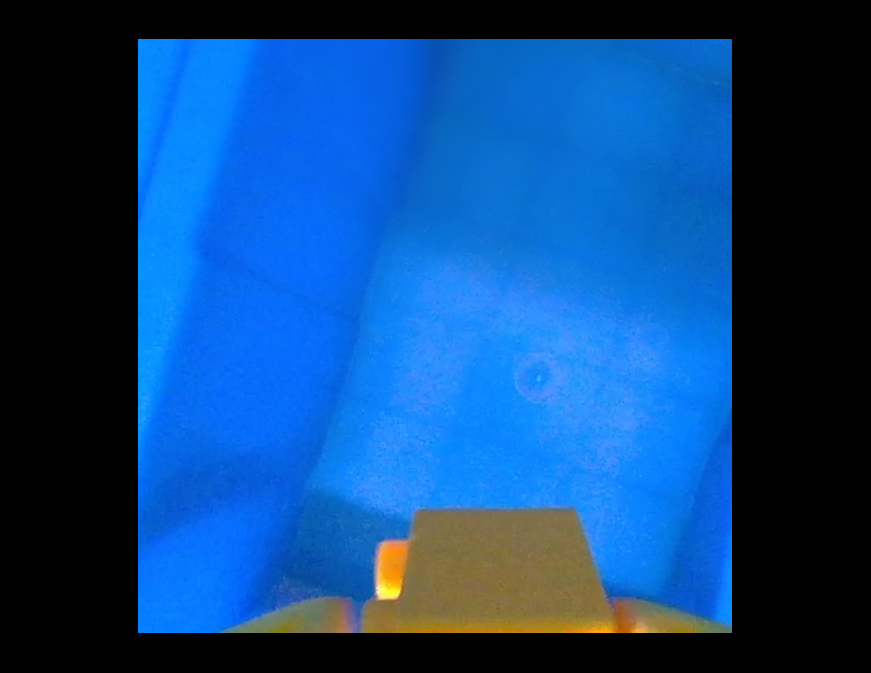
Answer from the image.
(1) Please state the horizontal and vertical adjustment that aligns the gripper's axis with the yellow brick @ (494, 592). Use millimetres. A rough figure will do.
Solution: right: 2 mm, up: 12 mm
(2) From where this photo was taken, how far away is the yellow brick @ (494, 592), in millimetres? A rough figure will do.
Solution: 83 mm
